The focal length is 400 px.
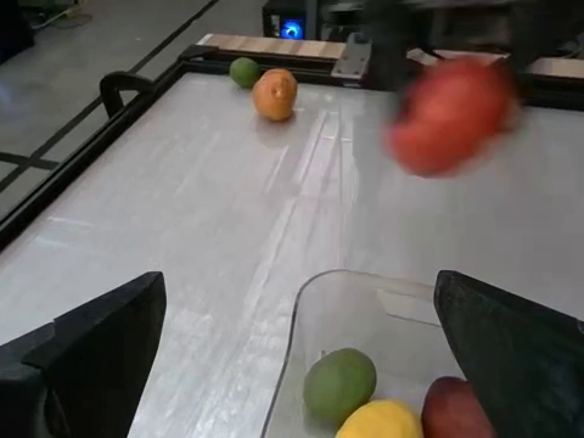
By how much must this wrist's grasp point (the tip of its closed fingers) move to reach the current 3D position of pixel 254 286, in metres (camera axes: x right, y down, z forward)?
(-0.039, 0.046, 0.276)

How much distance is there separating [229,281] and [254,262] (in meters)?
0.035

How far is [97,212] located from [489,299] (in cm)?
46.5

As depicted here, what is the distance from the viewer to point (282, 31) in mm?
2177

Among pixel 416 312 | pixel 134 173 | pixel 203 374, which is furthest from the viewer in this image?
pixel 134 173

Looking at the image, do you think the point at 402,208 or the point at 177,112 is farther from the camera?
the point at 177,112

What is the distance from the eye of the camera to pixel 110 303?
0.080 meters

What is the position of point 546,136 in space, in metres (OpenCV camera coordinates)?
(0.345, -0.111, 0.558)

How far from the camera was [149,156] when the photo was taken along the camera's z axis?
541 millimetres

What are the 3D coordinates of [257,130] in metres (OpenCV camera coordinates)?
(-0.053, -0.130, 0.582)

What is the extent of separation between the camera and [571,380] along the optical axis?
68 millimetres

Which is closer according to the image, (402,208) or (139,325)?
(139,325)

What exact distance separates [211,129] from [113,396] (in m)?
0.546

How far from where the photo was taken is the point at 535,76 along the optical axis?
647 mm

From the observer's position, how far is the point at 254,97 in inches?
23.11

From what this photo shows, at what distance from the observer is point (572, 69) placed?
684mm

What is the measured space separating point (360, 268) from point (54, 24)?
4309 millimetres

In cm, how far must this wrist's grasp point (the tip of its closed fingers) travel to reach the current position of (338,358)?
20.2

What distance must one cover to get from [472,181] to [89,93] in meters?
2.719

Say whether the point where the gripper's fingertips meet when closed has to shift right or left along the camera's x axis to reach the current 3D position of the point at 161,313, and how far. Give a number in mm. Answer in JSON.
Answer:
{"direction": "left", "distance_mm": 37}

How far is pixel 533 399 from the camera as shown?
7.6cm

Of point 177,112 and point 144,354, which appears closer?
point 144,354

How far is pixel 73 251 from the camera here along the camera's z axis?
1.371 feet

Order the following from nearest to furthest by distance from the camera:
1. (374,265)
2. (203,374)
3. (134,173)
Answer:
(203,374)
(374,265)
(134,173)

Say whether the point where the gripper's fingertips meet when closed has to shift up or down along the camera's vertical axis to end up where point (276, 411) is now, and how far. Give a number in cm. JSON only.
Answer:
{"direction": "down", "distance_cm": 12.9}

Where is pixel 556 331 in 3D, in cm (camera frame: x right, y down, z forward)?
(4.7, 2.0, 7.3)

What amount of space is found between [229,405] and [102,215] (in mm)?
279
